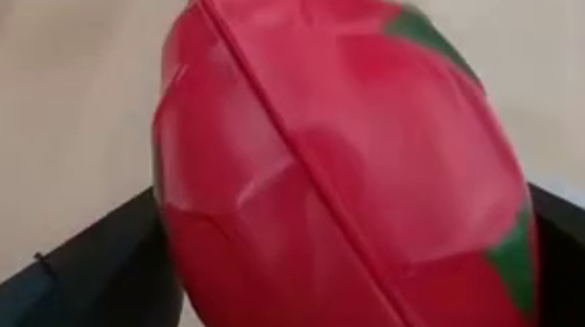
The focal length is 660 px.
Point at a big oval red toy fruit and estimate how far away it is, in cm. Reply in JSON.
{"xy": [340, 182], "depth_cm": 6.9}
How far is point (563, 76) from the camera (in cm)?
34.3
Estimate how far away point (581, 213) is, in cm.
8.8
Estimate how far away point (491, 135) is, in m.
0.08
